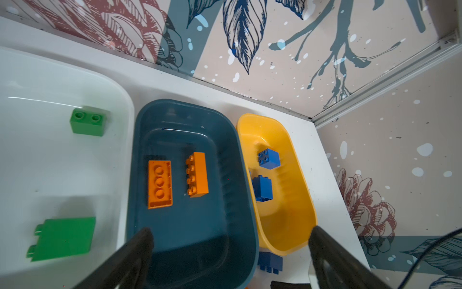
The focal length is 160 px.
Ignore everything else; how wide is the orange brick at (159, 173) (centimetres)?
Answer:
3 cm
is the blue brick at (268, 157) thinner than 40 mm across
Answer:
No
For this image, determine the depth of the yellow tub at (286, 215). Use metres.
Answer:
0.37 m
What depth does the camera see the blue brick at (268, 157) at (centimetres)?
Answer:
37 cm
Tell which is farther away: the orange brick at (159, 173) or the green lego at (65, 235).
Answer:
The orange brick
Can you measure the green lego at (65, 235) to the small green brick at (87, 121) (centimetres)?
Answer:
12 cm
